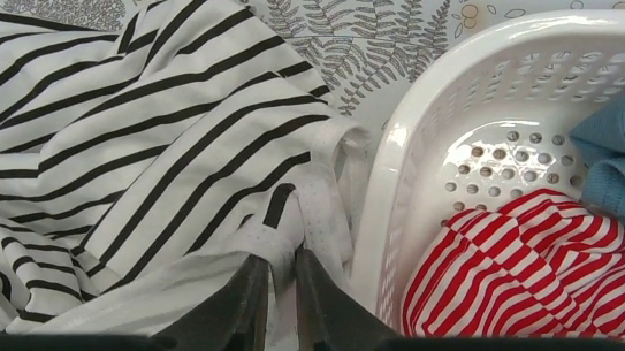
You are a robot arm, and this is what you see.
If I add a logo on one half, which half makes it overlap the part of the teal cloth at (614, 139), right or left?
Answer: right
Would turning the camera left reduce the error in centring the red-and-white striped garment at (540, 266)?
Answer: no
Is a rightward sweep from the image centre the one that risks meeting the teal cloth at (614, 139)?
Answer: yes
